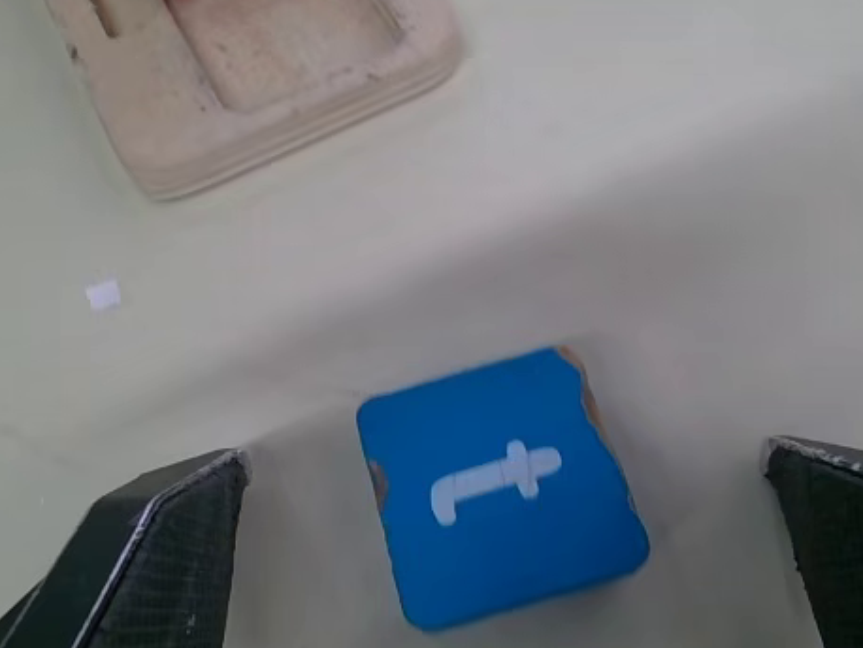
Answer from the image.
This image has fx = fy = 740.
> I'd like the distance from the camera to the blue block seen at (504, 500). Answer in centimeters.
Somewhere near 9.3 cm.
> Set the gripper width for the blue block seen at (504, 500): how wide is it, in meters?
0.030 m wide.
